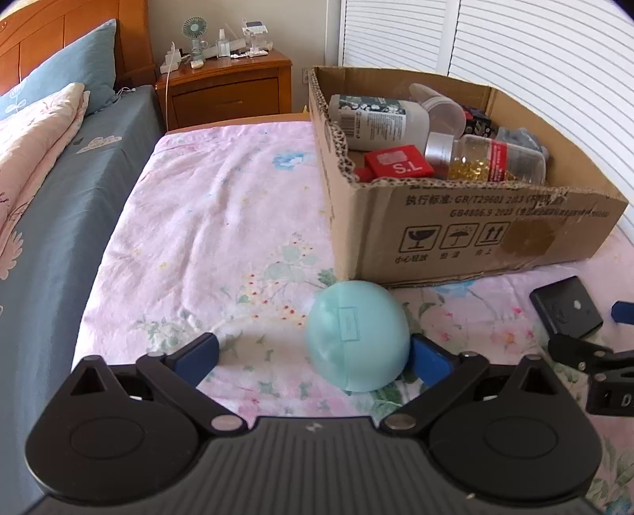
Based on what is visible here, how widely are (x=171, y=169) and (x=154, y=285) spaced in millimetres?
142

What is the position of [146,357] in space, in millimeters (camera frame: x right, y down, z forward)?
(-58, 31, 86)

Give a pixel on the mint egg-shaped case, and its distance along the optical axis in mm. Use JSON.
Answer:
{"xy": [358, 336], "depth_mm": 131}

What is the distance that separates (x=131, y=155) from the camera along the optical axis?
56.6cm

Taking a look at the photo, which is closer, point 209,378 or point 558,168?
point 209,378

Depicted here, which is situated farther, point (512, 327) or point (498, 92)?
point (498, 92)

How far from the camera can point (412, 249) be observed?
146 mm

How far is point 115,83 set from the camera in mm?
754

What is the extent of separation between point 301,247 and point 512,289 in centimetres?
14.9

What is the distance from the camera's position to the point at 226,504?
1.42 inches

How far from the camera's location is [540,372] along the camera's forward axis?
0.231 ft

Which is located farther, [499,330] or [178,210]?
[178,210]

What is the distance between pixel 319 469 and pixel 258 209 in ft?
0.637

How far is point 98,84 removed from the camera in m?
0.625

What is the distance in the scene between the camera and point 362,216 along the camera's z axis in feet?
0.408

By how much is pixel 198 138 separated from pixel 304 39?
47.07 inches

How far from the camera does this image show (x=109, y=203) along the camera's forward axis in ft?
1.442

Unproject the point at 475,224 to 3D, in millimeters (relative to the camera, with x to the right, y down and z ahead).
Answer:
(83, -21, 135)
